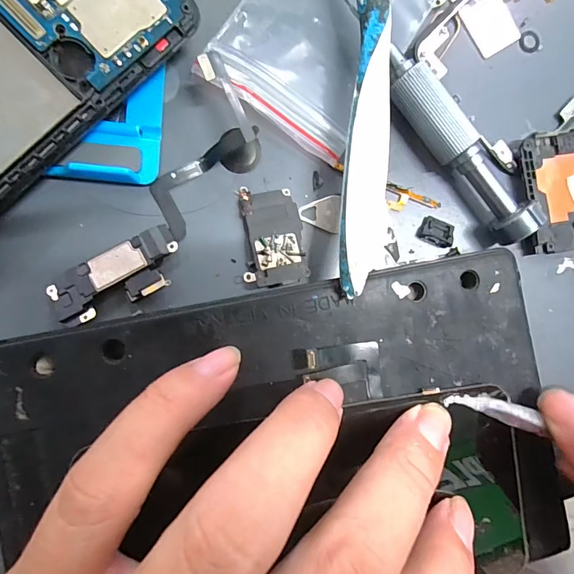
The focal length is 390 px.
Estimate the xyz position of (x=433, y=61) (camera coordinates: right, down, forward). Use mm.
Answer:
(56, -86, 147)

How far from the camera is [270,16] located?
141 mm

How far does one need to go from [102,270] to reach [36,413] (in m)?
0.046

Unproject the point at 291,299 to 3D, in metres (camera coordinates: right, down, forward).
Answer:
(0.002, 0.004, 0.126)

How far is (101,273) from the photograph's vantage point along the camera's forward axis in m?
0.127

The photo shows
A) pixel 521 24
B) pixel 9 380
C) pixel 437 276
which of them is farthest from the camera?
pixel 521 24

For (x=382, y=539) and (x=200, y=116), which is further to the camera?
(x=200, y=116)

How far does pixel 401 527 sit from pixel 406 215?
0.104m

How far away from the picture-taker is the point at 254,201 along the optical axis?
13.9 cm

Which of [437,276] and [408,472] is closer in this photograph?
[408,472]

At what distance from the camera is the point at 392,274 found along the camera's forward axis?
13.2 centimetres

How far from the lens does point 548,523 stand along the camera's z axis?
0.138m

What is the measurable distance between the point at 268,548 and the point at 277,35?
156 mm

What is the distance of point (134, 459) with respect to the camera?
84 mm

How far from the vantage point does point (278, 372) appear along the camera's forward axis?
0.124 meters

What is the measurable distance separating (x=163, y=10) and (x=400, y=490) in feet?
0.513

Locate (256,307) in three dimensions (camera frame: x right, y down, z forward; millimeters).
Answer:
(-10, 7, 124)

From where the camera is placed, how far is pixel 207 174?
13.9 centimetres

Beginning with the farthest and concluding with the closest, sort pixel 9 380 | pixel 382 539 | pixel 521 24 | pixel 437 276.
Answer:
pixel 521 24, pixel 437 276, pixel 9 380, pixel 382 539

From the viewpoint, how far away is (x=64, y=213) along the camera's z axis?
0.131m

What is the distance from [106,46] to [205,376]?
0.338 feet

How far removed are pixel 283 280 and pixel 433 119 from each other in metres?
0.081

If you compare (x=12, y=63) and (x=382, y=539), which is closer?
(x=382, y=539)
